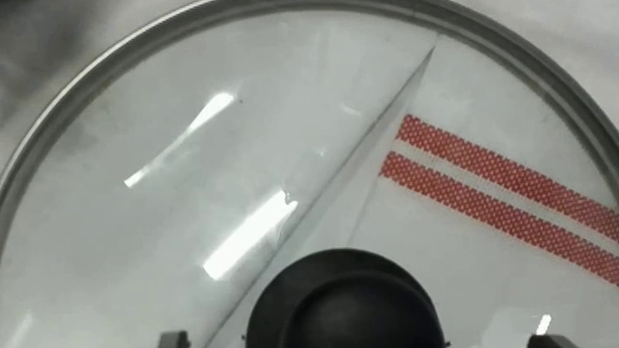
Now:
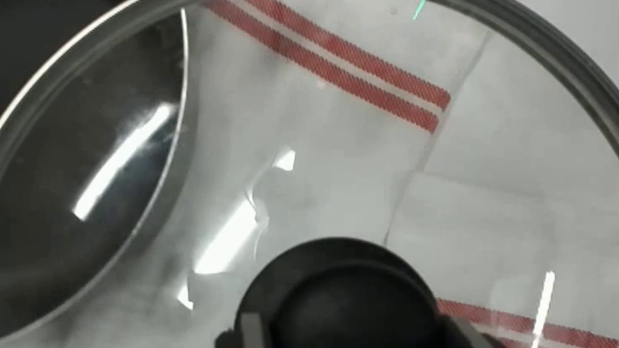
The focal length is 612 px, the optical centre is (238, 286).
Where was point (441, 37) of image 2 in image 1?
out of view
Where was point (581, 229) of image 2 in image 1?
out of view
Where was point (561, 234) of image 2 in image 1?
out of view
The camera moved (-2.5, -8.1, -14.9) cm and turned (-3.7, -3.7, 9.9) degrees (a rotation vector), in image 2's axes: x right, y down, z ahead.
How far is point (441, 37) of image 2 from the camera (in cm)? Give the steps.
Same point in image 1: out of view, so can't triangulate
Depth by eye ≈ 35.5 cm
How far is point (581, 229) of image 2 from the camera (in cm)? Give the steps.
Same point in image 1: out of view, so can't triangulate
Depth by eye ≈ 35.3 cm
